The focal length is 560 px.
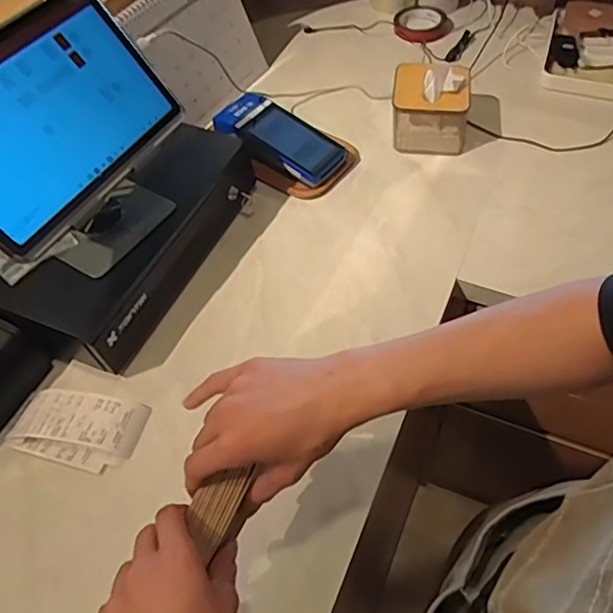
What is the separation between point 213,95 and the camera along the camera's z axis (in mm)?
906

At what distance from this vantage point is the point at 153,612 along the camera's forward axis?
37.5 cm

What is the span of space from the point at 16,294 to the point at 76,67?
0.249 meters

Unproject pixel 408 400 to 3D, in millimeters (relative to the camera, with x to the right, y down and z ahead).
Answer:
(77, 68, 410)

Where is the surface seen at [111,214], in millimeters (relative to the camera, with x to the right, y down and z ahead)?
(-228, -112, 704)

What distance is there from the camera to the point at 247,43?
952 millimetres

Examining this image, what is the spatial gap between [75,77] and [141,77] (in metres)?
0.069

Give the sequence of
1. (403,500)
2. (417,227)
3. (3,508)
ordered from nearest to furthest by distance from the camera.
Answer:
1. (3,508)
2. (417,227)
3. (403,500)

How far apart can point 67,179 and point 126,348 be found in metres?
0.193

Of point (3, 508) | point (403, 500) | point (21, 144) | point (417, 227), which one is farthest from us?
point (403, 500)

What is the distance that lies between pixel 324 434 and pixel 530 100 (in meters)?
0.748

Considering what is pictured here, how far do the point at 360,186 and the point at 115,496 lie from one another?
0.510 m

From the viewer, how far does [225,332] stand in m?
0.716

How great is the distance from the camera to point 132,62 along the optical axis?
0.619 metres

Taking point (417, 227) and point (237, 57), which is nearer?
point (417, 227)

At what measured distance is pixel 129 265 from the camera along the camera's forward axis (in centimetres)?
66.7

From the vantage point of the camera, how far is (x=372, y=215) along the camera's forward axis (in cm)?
79.2

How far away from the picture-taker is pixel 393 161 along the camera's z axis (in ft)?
2.779

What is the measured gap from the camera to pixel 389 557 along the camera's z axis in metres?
1.373

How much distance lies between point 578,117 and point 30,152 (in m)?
0.795

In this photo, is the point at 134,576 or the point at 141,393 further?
the point at 141,393

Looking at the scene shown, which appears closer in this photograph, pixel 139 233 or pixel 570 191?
pixel 139 233

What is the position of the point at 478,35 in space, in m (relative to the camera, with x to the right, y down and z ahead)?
(0.325, -0.511, 1.003)
